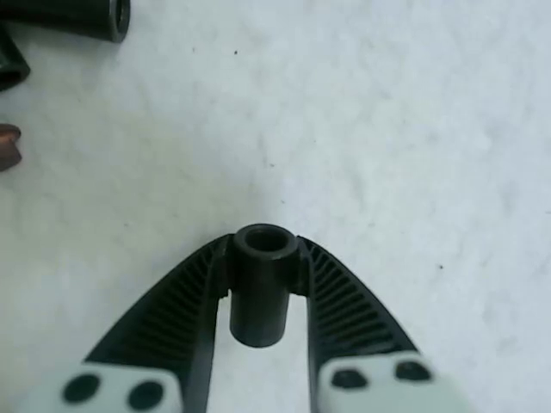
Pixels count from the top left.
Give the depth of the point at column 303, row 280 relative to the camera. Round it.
Roughly 5 inches
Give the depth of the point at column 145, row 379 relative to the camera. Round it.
Roughly 3 inches
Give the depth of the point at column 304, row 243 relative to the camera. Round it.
Roughly 5 inches
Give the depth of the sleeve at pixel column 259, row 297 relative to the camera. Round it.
Roughly 5 inches
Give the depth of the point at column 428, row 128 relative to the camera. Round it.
Roughly 6 inches
